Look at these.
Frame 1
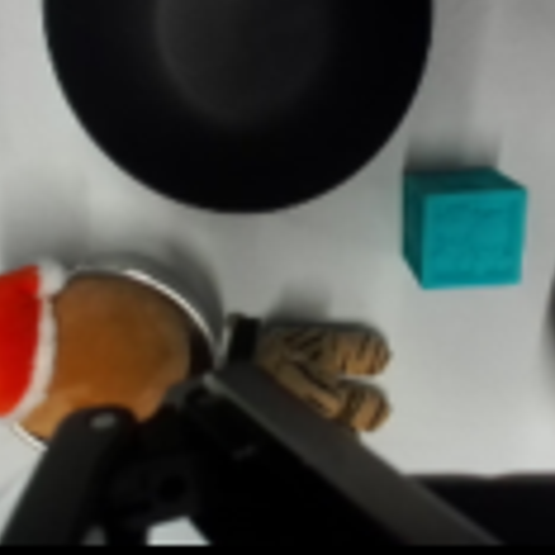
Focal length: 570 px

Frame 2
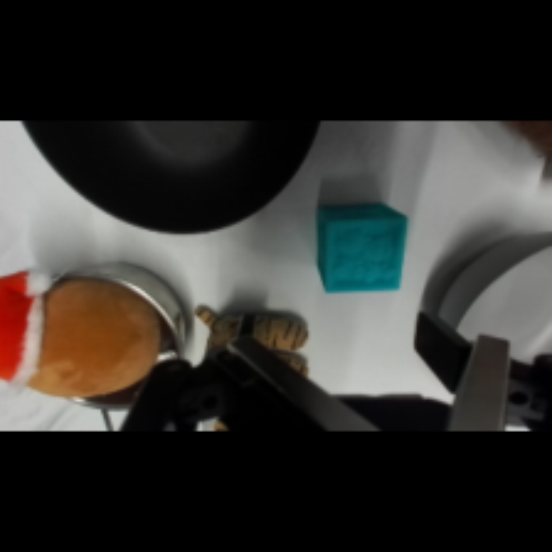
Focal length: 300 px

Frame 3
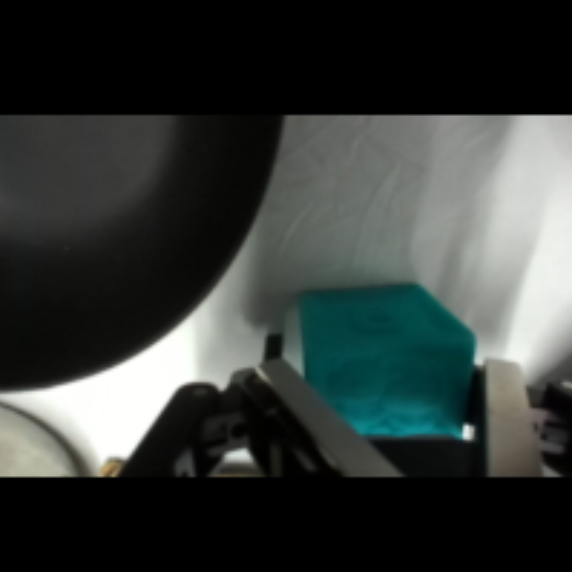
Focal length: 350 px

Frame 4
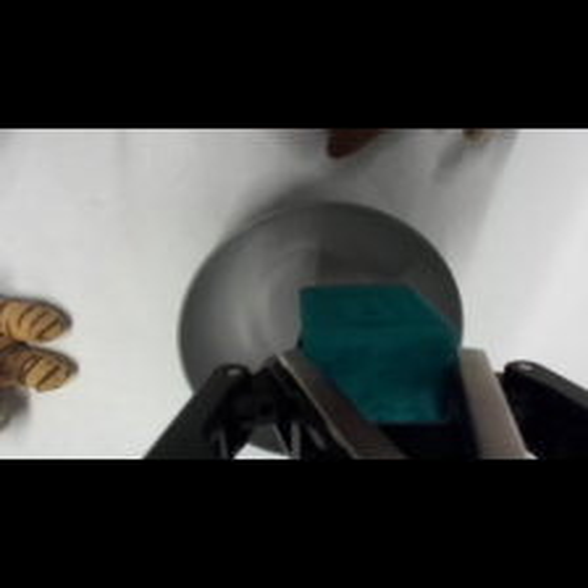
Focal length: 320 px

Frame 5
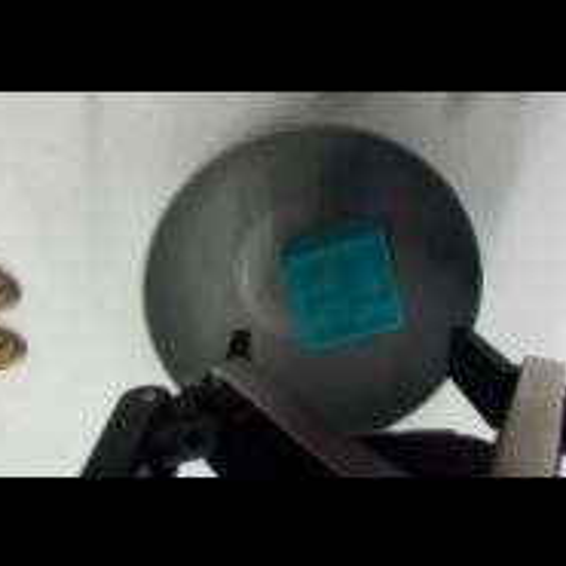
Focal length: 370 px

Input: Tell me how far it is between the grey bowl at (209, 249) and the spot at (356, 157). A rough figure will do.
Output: 10 cm
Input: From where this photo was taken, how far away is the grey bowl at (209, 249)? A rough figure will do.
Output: 22 cm
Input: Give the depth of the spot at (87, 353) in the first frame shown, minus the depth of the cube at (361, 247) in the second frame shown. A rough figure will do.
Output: 9 cm
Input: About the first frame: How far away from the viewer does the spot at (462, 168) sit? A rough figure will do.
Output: 34 cm
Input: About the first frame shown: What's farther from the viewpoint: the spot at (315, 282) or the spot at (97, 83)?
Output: the spot at (315, 282)
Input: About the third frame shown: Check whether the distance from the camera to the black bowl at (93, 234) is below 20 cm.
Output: yes
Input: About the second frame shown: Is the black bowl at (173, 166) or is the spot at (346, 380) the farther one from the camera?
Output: the spot at (346, 380)
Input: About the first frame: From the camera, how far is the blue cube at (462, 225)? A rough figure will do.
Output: 30 cm
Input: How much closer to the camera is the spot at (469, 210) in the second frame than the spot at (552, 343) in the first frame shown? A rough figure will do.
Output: 14 cm
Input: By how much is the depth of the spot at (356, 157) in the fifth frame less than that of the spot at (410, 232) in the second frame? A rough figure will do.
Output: 7 cm
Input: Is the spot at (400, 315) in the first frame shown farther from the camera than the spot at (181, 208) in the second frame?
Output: yes
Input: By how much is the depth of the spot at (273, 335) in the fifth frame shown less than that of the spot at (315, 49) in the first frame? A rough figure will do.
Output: 7 cm
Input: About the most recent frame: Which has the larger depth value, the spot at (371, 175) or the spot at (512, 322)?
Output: the spot at (512, 322)
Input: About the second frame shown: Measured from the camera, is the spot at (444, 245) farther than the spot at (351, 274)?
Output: yes
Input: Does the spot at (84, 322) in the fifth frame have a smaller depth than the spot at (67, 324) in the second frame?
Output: no
